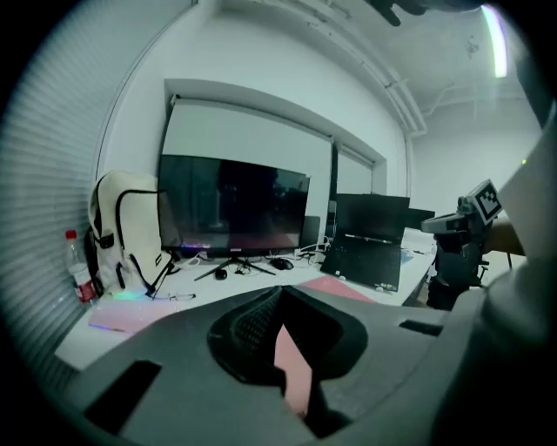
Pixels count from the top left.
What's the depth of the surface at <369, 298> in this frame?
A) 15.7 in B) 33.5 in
A
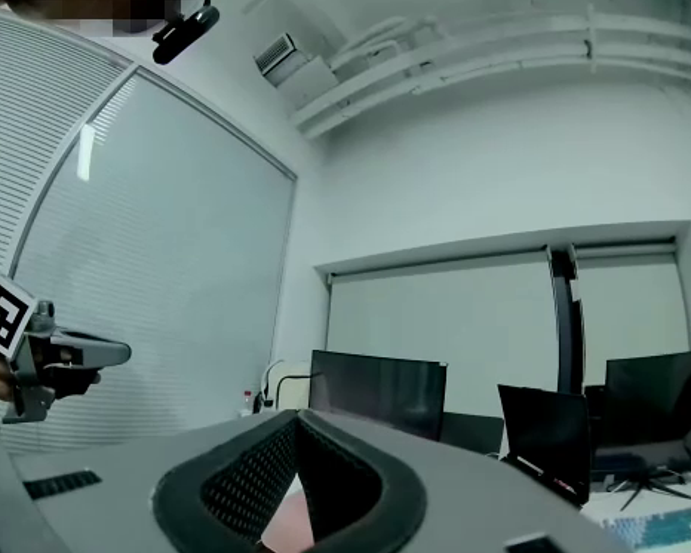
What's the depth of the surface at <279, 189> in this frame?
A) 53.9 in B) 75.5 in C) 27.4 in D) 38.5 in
A
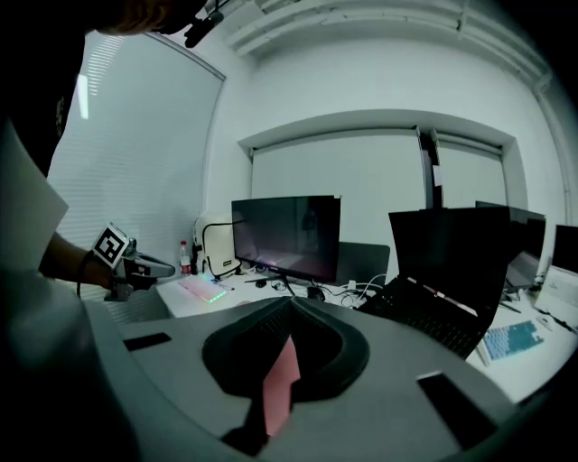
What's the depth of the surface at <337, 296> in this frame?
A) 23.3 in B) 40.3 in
A
